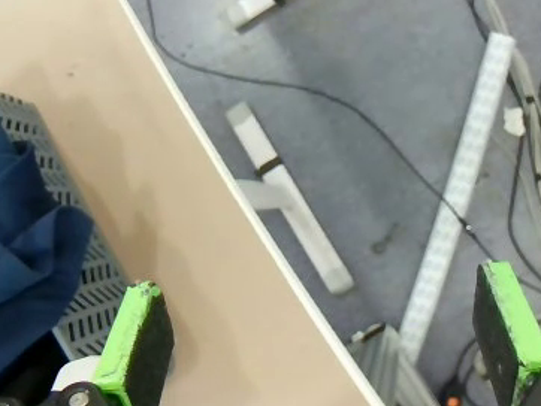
Let me know the depth of the spot at (196, 57). Give it in m.
That's 1.37 m.

what's the real distance the spot at (453, 288) to the spot at (525, 51)
Give it in m.
0.60 m or so.

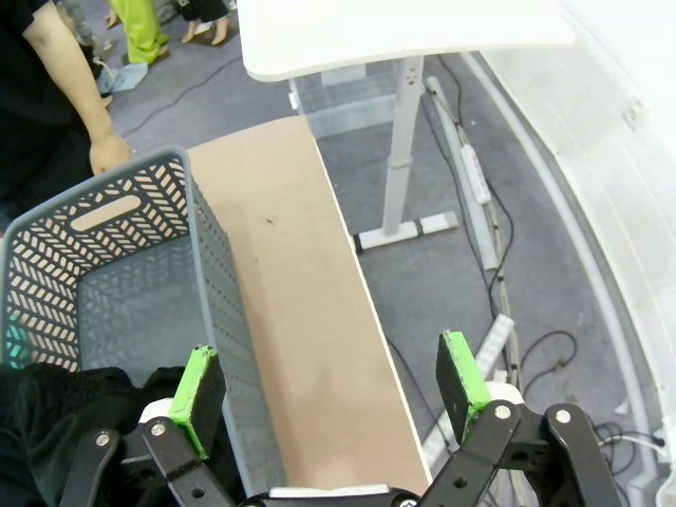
Let me know the depth of the spot at (152, 126). Give it in m.
That's 1.68 m.

what's the real distance the spot at (152, 126) to the spot at (185, 15)
Give it in m.
0.83 m or so.

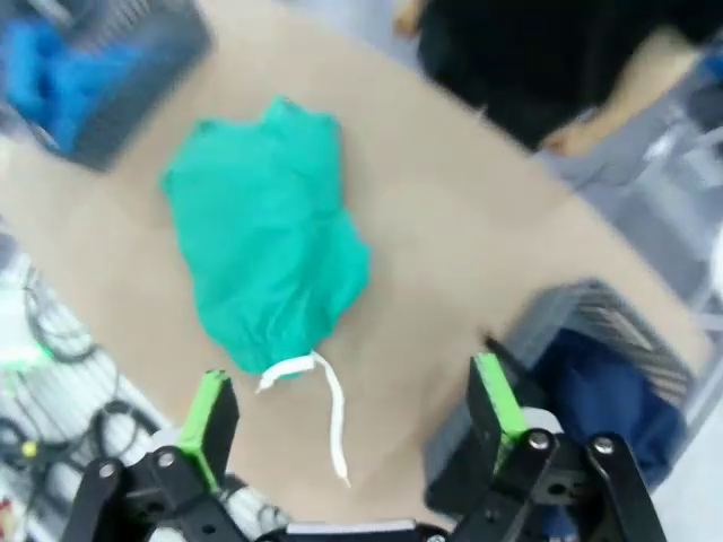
Let me know the depth of the spot at (567, 525). Give it in m.
That's 0.32 m.

what's the real distance the spot at (172, 288) to the spot at (137, 61)
Give it in m.
0.31 m or so.

